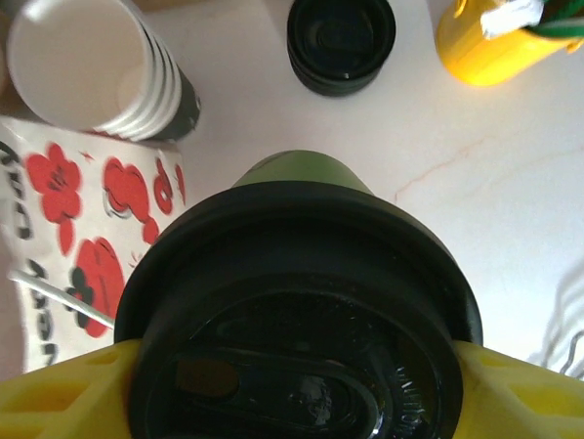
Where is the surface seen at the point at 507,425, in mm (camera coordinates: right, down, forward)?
(36, 34, 63)

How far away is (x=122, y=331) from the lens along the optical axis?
0.090m

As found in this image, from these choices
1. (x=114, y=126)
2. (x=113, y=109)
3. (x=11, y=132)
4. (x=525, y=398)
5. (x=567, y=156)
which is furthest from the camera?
(x=567, y=156)

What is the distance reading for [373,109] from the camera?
0.379 m

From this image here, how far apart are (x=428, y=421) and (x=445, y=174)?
33.5 cm

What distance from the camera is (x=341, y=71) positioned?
328mm

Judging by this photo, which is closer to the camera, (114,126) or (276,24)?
(114,126)

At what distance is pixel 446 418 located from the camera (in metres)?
0.081

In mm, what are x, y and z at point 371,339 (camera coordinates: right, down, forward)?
(16, 24, 77)

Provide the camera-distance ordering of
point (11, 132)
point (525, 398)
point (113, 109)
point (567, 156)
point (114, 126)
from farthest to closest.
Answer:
point (567, 156) > point (113, 109) > point (114, 126) > point (11, 132) > point (525, 398)

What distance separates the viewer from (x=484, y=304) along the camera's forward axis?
1.275 feet

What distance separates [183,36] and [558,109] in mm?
375

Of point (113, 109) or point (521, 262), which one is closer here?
point (113, 109)

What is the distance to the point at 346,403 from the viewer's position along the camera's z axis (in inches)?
3.29

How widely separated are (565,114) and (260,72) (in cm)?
30.1

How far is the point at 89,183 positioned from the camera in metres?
0.219

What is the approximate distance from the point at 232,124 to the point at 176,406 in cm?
33.7

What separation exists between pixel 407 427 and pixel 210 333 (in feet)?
0.160

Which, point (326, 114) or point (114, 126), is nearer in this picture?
point (114, 126)

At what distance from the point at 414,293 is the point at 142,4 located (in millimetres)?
405

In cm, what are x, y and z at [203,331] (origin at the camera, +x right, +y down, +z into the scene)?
(-1.8, 2.2, 7.6)

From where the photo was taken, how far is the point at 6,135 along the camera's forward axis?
0.159 metres

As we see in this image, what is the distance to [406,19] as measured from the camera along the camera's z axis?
0.371 meters
